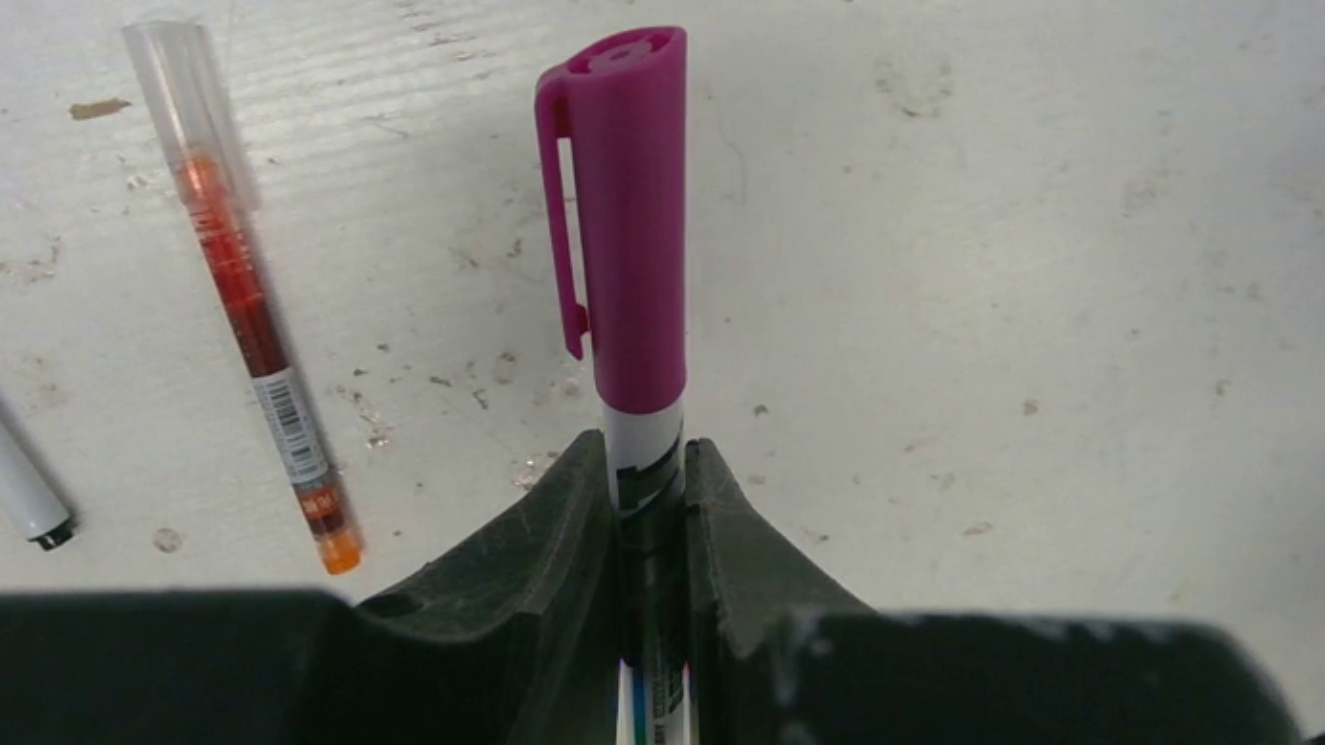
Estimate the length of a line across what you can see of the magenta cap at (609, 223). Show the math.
Real size ~ 4.0 cm
Edge pixels: (608, 404), (611, 37)
Apparent size = sqrt((611 - 608)**2 + (404 - 37)**2) = 367 px
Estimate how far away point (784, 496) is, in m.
0.259
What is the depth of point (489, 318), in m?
0.224
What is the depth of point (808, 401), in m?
0.253
